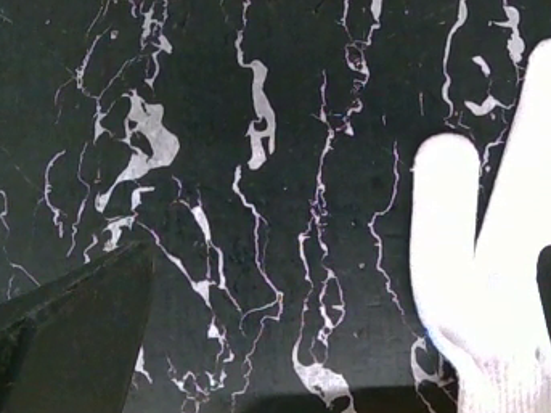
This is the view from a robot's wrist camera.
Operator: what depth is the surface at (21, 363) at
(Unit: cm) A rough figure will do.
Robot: Its depth is about 10cm.
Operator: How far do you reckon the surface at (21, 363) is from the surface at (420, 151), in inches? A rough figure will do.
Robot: Just about 9in.
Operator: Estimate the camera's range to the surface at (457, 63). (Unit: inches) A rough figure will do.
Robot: The camera is 12in from the surface at (457, 63).
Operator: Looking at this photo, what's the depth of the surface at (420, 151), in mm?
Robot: Its depth is about 293mm.
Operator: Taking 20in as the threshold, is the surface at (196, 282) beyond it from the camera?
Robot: No
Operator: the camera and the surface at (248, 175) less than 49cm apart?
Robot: Yes
